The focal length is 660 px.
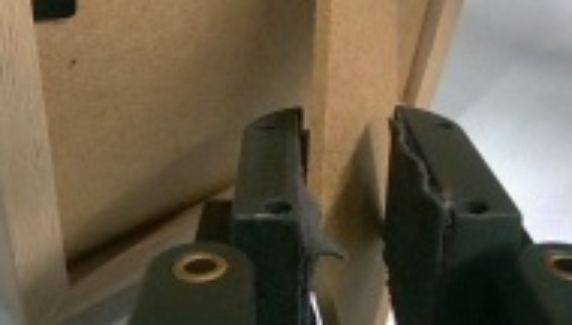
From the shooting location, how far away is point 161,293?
66mm

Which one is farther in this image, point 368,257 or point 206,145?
point 206,145

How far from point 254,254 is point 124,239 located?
2.26 inches

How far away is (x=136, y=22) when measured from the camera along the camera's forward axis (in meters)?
0.096

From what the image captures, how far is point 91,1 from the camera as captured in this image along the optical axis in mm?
91

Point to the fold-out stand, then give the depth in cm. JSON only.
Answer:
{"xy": [350, 160], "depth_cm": 9.6}

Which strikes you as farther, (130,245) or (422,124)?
(130,245)

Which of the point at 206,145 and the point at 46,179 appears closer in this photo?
the point at 46,179

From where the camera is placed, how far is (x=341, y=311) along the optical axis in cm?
8.7

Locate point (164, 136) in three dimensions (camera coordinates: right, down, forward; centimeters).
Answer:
(-2.2, -0.5, 11.7)

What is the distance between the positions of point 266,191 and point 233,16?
0.145ft

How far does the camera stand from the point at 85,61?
0.305ft

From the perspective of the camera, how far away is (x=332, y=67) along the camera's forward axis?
0.092 metres

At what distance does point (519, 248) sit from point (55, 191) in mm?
68

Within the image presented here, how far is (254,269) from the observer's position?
7.5 cm

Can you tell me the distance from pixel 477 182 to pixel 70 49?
0.187 ft

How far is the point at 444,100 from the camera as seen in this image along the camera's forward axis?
21.3 centimetres

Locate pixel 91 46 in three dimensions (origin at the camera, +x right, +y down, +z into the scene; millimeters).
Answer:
(-28, -17, 92)
